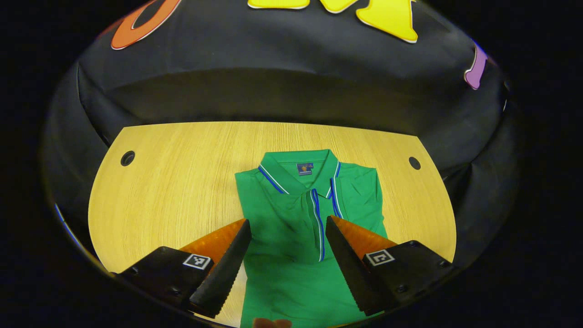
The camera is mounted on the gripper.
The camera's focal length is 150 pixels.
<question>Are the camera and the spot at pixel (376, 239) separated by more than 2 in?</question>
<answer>Yes.</answer>
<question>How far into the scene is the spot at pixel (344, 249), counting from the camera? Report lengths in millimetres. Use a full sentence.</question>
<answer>The z-distance from the camera to the spot at pixel (344, 249) is 92 mm.</answer>
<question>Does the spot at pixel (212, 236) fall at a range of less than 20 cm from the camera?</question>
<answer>Yes.</answer>
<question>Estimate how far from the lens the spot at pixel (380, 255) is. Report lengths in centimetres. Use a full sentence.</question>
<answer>Measured from the camera, the spot at pixel (380, 255) is 6.3 cm away.</answer>
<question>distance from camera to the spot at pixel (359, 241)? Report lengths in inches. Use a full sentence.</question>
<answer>The estimated depth of the spot at pixel (359, 241) from the camera is 3.7 in.</answer>
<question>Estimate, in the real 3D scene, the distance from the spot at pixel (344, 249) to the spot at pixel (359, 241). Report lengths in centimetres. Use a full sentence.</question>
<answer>The Euclidean distance from the spot at pixel (344, 249) to the spot at pixel (359, 241) measures 1.5 cm.</answer>
